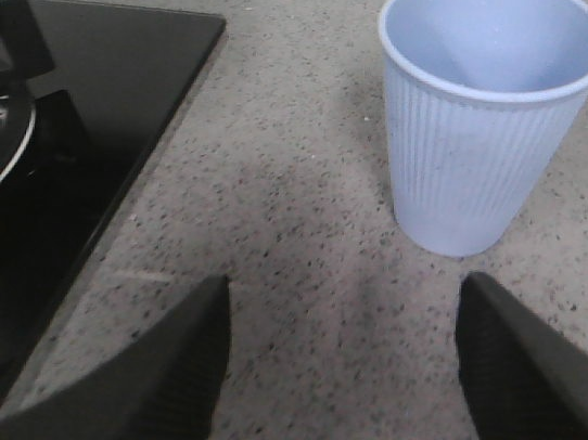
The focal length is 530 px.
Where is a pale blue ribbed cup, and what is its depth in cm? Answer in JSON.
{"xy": [495, 57], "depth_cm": 23.6}
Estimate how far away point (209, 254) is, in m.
0.252
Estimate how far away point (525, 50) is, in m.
0.225
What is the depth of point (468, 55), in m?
0.240
